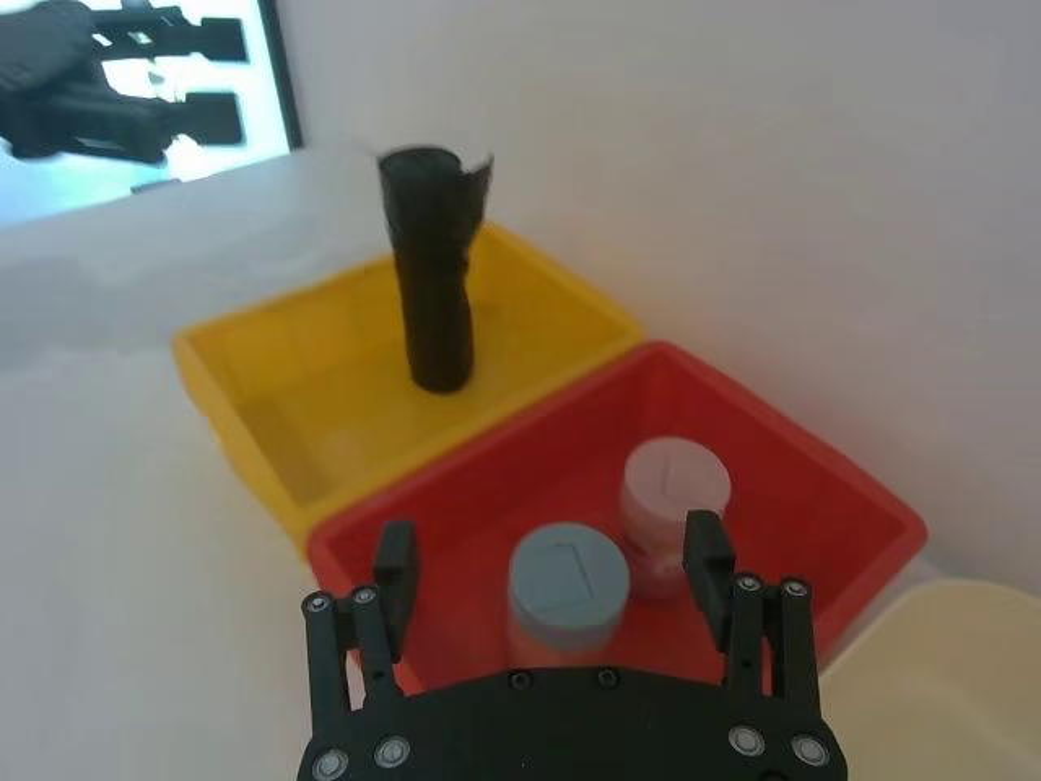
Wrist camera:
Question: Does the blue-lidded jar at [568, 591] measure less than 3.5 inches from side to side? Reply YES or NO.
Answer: YES

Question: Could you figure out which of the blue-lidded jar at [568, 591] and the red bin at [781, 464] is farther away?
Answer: red bin

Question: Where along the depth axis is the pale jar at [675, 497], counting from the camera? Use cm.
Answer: 29.7

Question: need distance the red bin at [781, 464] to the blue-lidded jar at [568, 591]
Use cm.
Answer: 16.4

